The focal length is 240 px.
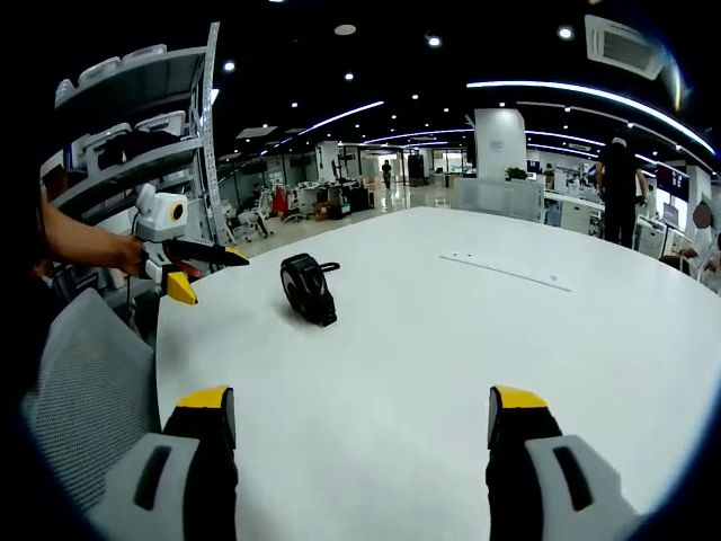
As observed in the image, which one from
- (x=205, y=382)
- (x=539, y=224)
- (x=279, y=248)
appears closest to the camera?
(x=205, y=382)

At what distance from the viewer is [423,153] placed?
5503 millimetres

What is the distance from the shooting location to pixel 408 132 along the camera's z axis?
5.35 meters

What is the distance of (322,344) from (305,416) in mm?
106

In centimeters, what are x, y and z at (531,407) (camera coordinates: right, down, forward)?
(7.0, 5.4, 7.1)

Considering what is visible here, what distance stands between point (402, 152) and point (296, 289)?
6252 mm

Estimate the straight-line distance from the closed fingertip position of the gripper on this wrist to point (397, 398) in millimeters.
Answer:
97

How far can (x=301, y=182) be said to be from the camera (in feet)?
19.35

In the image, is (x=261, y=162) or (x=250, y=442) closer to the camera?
(x=250, y=442)

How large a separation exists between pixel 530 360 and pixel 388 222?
0.72m

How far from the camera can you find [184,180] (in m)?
1.56

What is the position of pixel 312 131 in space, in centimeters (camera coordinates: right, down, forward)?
(-140.0, -395.1, 542.6)

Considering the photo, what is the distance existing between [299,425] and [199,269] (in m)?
0.29

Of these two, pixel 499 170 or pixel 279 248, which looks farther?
pixel 499 170

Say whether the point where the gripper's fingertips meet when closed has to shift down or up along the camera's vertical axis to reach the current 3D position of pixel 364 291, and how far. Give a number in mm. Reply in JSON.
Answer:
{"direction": "up", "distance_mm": 40}

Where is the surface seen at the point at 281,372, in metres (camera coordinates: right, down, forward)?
(-0.095, 0.106, 0.244)

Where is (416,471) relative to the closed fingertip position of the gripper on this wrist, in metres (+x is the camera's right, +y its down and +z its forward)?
(0.035, 0.084, 0.008)

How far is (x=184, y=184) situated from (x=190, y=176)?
122 mm

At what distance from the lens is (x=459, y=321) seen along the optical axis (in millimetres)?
299

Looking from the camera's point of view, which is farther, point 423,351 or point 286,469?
point 423,351

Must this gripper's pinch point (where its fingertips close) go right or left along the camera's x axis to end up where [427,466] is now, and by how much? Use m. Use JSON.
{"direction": "right", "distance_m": 0.044}

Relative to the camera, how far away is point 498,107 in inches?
157.49

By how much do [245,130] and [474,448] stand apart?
6.28 m

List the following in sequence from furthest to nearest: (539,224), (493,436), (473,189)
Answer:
(473,189) > (539,224) > (493,436)

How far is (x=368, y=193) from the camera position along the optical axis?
17.380 feet

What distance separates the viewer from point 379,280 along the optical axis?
1.428 feet

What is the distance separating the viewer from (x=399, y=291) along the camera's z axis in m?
0.39
